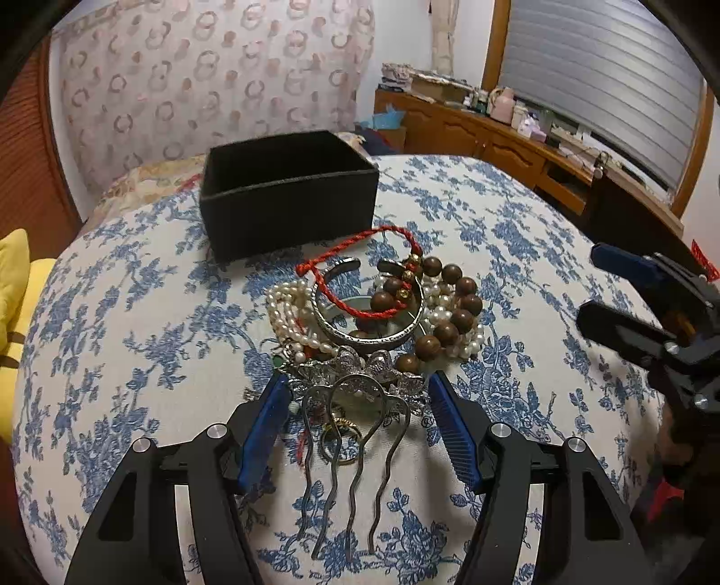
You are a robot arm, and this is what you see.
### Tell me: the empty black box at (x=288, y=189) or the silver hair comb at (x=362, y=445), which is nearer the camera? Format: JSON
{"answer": "silver hair comb"}

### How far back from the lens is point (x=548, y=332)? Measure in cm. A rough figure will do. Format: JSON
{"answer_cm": 17}

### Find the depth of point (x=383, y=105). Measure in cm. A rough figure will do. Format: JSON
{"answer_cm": 178}

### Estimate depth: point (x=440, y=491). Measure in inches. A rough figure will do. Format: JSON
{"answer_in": 4}

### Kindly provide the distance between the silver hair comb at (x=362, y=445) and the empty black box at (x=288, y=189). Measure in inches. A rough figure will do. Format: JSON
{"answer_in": 6}

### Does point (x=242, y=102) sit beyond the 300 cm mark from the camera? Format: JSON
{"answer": false}

